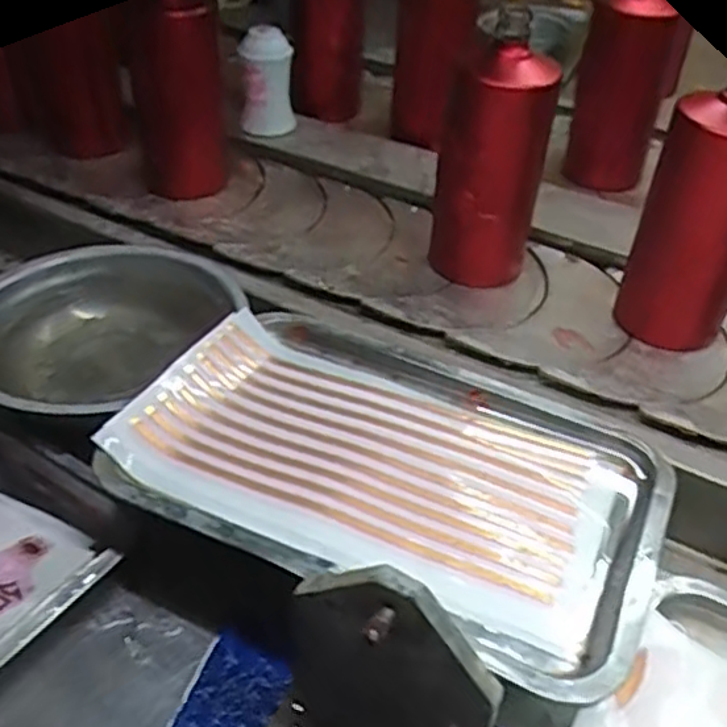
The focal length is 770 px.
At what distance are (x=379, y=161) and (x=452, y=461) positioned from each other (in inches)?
17.24

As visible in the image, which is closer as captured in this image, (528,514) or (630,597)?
(630,597)

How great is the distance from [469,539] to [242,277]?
32.9cm

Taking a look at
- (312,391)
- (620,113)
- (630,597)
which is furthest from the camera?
(620,113)

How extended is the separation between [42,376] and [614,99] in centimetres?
60.5

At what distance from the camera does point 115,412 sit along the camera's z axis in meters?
0.478

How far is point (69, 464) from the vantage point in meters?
0.501

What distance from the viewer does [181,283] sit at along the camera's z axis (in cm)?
65.8

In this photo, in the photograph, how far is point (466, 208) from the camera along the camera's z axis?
634 millimetres

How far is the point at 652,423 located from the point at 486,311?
16.7 centimetres

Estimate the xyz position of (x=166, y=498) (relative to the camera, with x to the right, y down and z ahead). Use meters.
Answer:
(-0.107, 0.073, 0.418)

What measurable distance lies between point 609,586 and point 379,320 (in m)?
0.280

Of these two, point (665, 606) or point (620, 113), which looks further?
point (620, 113)

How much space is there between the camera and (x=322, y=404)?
1.644 feet

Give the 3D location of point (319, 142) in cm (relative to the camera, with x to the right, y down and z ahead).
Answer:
(-4.9, -24.7, 86.2)

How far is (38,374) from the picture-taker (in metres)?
0.615

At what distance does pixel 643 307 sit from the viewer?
23.80 inches

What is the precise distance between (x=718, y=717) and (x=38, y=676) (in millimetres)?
355

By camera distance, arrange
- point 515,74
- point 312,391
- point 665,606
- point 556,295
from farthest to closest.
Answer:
1. point 556,295
2. point 515,74
3. point 312,391
4. point 665,606

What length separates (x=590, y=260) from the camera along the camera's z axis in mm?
715

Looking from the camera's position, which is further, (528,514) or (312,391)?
(312,391)

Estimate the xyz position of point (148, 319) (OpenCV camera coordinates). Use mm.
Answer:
(-181, -37, 646)

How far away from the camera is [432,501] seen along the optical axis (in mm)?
450
